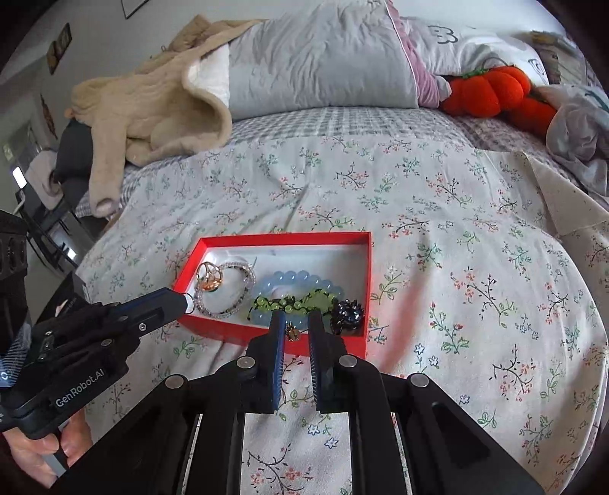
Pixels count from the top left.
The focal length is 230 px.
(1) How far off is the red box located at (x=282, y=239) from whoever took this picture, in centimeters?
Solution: Roughly 21.3 cm from the viewpoint.
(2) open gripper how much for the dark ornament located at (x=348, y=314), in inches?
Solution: Best guess: 0.8 in.
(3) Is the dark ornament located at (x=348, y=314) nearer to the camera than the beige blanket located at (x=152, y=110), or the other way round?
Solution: The dark ornament, by the look of it.
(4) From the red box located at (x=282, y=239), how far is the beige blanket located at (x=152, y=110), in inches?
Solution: It's about 37.9 in.
